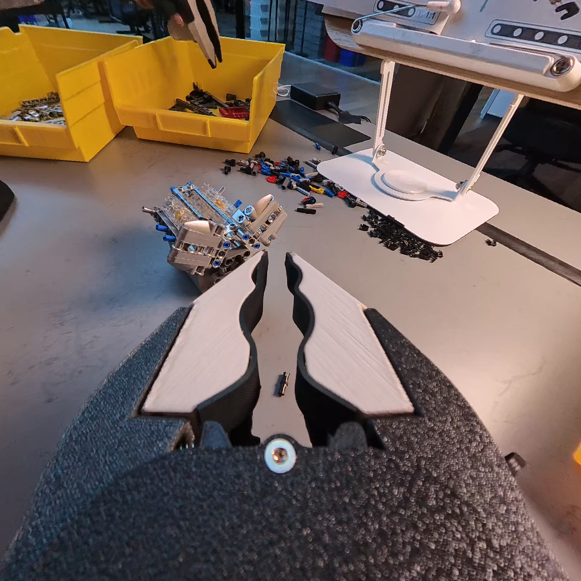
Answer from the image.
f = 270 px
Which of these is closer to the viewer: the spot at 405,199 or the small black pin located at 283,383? Looks like the small black pin located at 283,383.
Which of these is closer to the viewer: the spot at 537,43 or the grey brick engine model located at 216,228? Looks like the grey brick engine model located at 216,228.
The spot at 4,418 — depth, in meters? Its depth is about 0.162 m.
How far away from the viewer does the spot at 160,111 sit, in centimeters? Maybe 37.9 cm.
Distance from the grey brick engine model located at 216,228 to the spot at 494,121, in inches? Looks like 156.7 in.
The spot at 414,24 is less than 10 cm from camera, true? Nope.
